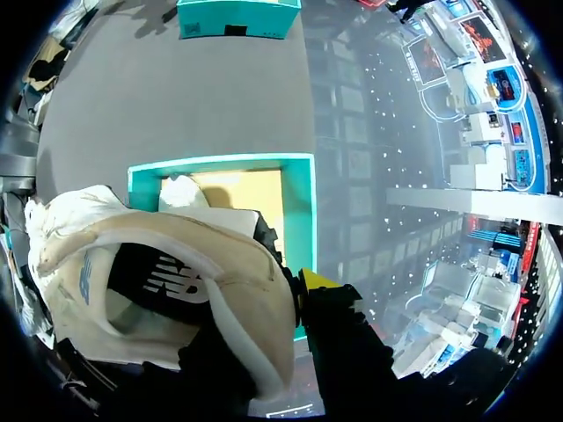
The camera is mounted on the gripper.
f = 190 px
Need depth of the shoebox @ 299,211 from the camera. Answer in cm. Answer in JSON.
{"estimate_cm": 34.3}
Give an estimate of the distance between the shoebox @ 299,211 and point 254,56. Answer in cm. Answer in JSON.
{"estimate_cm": 41.6}
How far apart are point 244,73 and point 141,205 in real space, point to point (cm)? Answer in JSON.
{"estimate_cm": 37.8}
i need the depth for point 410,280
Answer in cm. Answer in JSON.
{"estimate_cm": 63.7}
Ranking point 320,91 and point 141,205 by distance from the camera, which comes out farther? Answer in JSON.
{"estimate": "point 320,91"}
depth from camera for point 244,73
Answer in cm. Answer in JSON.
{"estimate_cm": 37.5}
